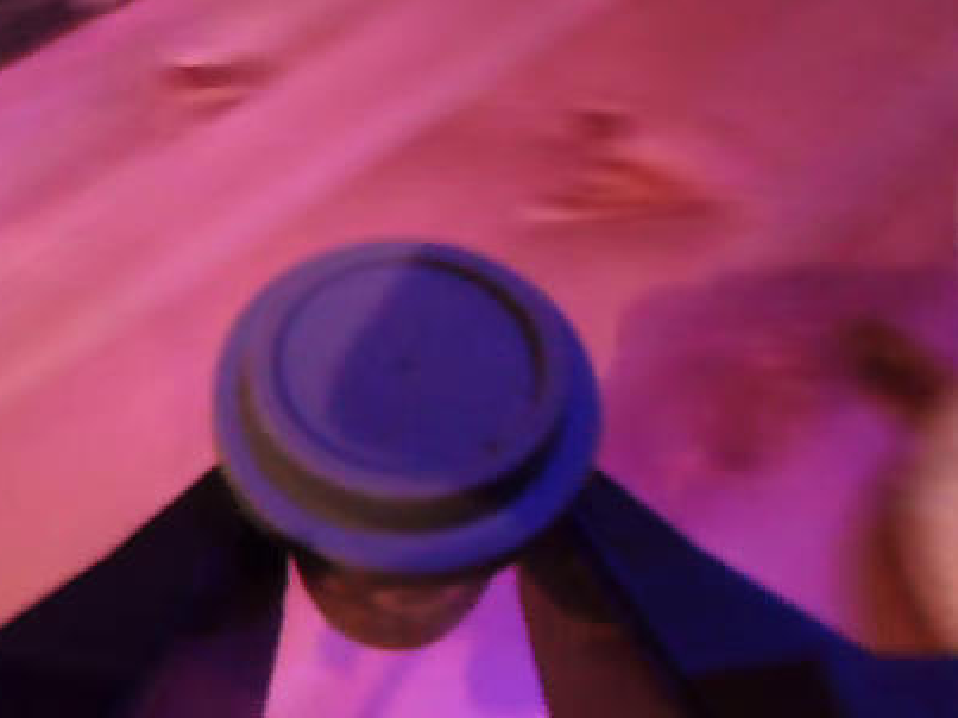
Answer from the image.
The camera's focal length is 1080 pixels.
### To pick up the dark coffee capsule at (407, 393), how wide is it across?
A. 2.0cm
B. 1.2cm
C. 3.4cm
C.

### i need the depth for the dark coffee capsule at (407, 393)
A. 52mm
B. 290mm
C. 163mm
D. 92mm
D.

